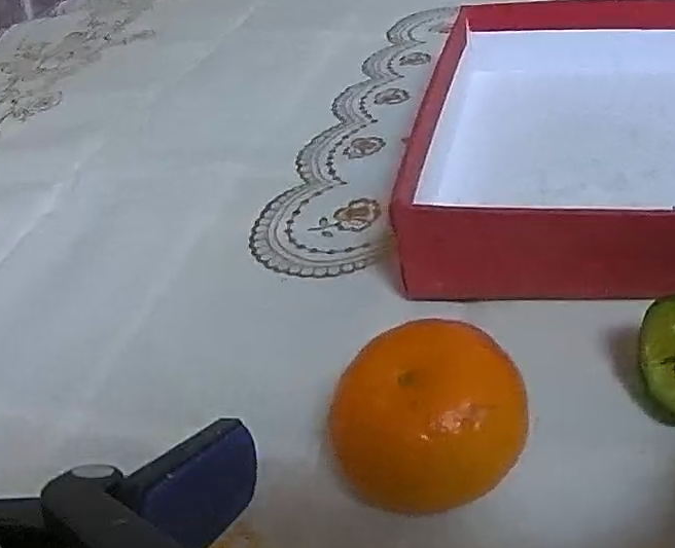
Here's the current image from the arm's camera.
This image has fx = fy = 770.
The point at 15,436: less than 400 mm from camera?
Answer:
yes
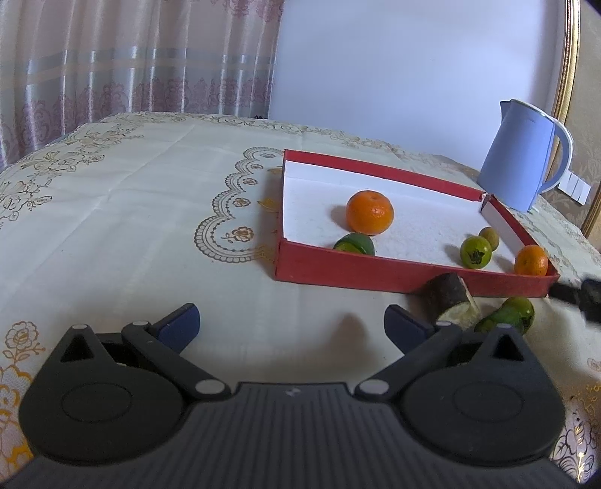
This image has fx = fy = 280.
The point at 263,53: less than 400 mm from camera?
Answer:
no
